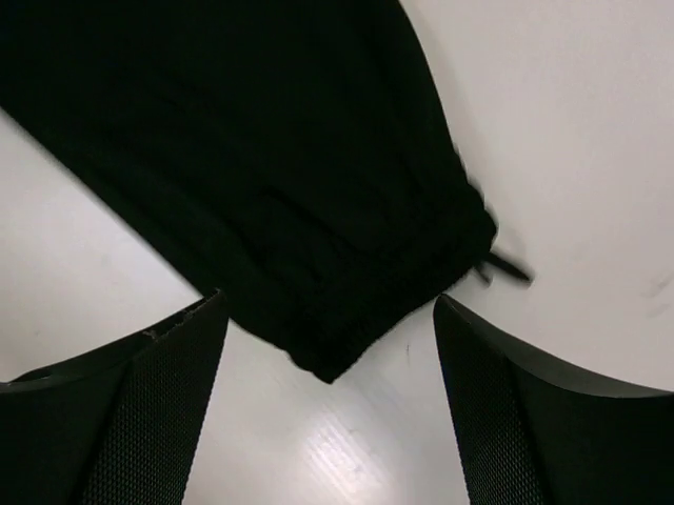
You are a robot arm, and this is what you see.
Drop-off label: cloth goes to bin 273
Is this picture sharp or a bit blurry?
A bit blurry, with little detail
Work out which of point column 633, row 367 and point column 605, row 461 is closer to the camera.
Point column 605, row 461
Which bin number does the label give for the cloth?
The label says the cloth goes to bin 273.
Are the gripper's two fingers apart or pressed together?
The two fingers are apart, with a wide gap between them.
The spot at column 503, row 268 — depth? Report lengths in mm. No need to be exact. Write numbers in words.
Two hundred ninety-six millimetres
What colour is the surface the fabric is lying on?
The surface is a pale off-white.
